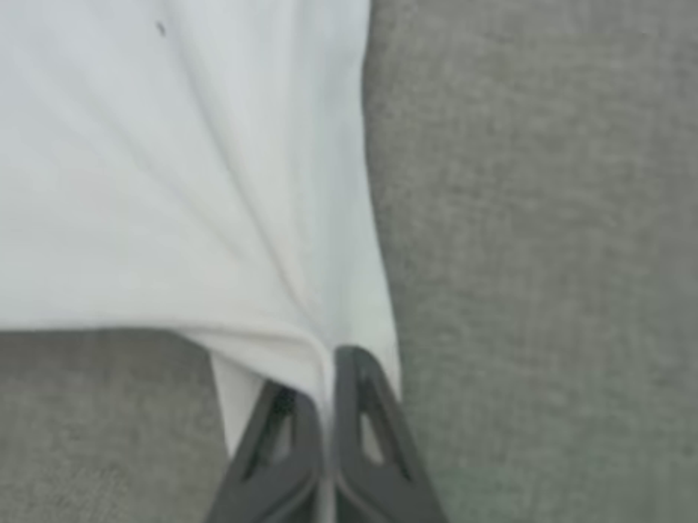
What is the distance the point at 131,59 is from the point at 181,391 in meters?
0.068

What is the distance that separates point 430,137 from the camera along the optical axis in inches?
6.03

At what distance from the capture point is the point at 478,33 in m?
0.158

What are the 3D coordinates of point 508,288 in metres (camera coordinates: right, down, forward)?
(0.030, 0.005, 0.142)

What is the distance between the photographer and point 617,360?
5.52 inches

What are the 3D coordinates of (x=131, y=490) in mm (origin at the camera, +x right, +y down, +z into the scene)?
(-44, 46, 145)

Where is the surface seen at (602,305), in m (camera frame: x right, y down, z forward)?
(0.049, 0.008, 0.144)

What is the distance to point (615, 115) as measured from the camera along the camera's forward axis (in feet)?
0.501

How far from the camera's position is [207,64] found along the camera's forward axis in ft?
0.479

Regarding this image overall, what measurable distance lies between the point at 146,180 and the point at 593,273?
0.089 metres

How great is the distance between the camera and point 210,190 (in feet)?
0.456

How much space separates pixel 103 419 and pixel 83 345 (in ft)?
0.052

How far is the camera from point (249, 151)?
0.139 metres

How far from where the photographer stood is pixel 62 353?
148 mm

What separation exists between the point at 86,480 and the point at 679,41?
0.150m

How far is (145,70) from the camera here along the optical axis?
15.0 cm
